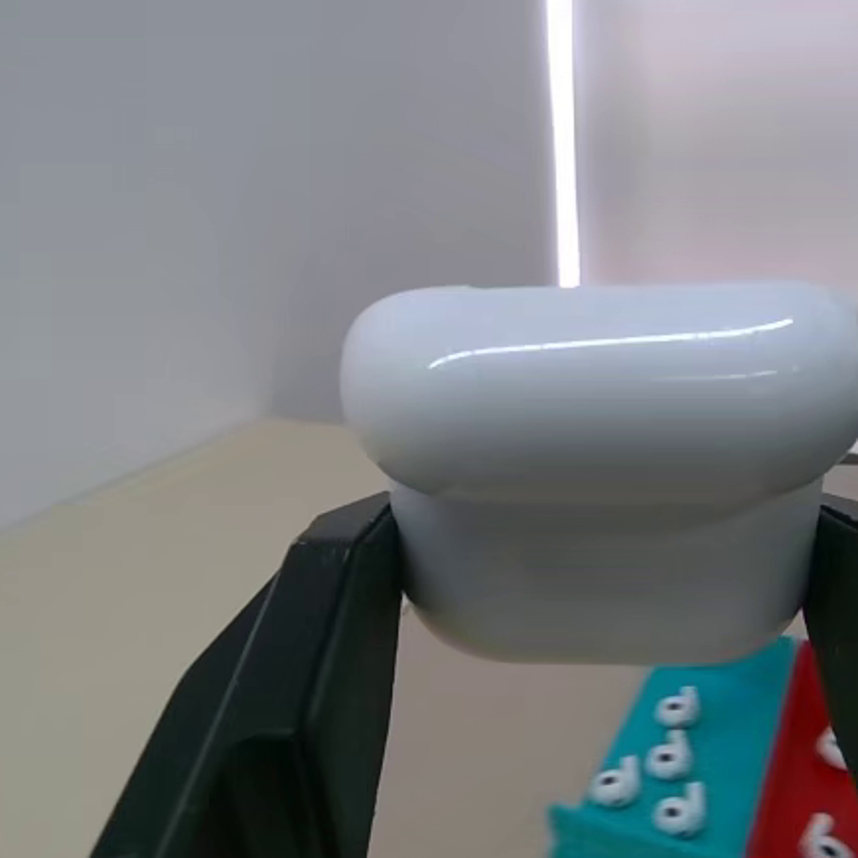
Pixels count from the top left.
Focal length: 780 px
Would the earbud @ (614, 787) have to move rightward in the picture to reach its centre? No.
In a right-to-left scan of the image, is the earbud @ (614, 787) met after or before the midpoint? Before.
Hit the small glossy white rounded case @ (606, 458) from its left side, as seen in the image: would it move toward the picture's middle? No.
